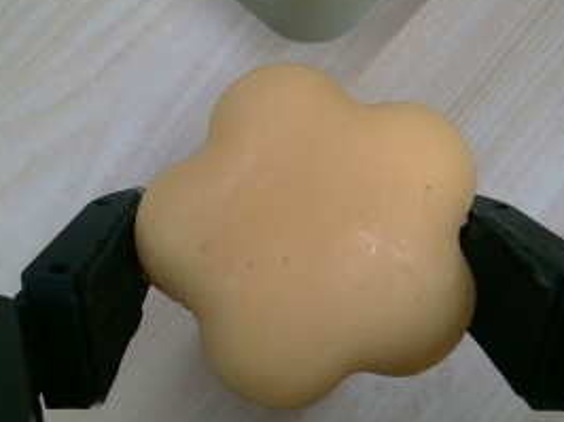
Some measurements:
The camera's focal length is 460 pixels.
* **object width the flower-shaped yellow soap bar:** 5.7 centimetres.
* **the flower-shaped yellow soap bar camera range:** 7.8 centimetres.
